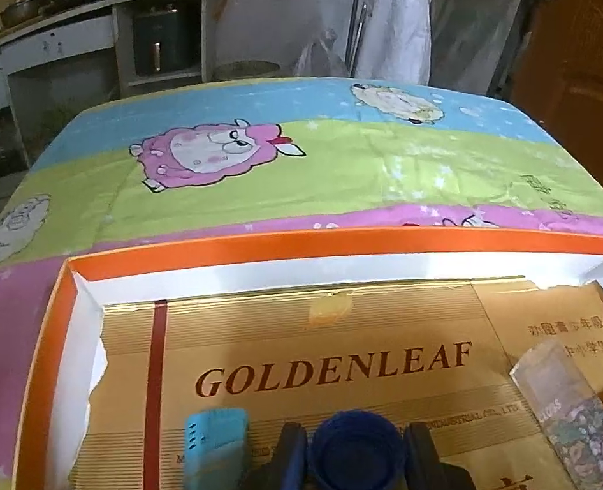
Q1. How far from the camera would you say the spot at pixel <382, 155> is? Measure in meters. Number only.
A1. 0.275

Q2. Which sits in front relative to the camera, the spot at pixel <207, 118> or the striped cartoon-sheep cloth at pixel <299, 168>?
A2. striped cartoon-sheep cloth at pixel <299, 168>

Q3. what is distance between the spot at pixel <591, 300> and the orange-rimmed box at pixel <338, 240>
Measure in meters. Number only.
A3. 0.148

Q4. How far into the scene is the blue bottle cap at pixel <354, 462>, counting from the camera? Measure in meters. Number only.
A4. 0.101

